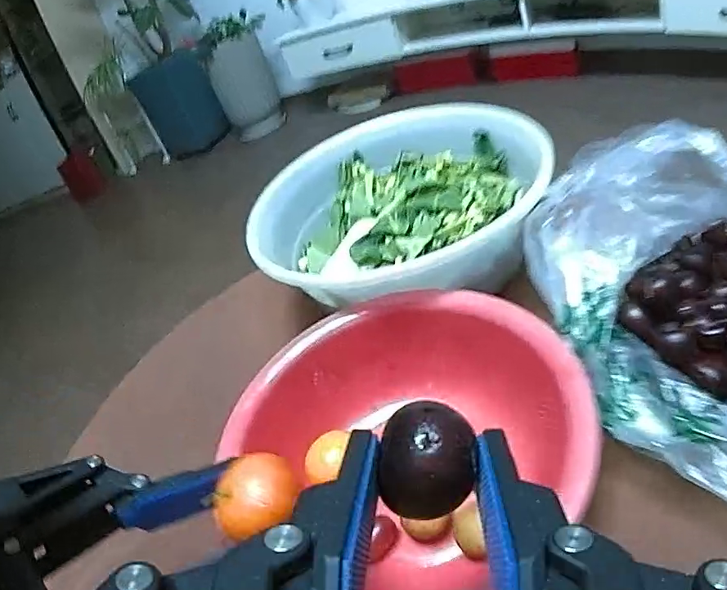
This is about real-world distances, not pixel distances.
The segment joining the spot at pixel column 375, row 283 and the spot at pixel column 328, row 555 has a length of 21.7 centimetres.
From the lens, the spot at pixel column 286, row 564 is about 7.3 centimetres away.
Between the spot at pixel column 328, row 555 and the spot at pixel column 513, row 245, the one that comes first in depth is the spot at pixel column 328, row 555.
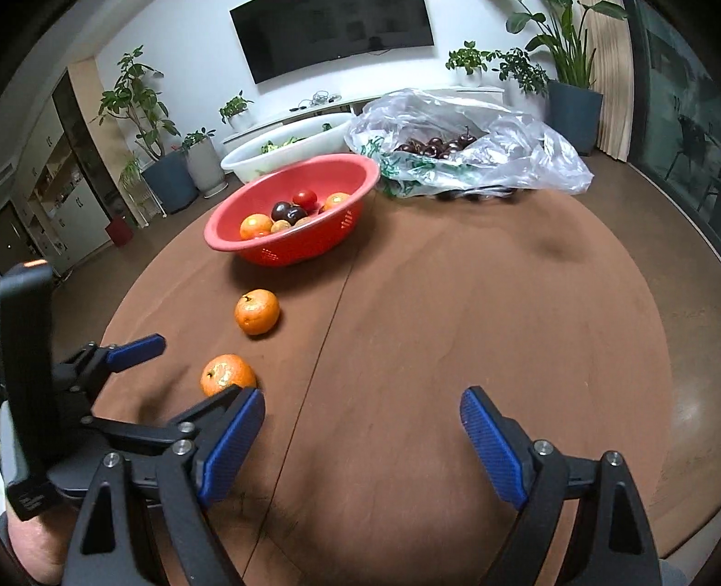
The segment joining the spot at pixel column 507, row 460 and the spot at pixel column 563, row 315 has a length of 15.1 centimetres.
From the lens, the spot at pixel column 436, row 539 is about 9.5 centimetres away.
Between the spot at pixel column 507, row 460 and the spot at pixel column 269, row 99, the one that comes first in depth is the spot at pixel column 507, row 460.
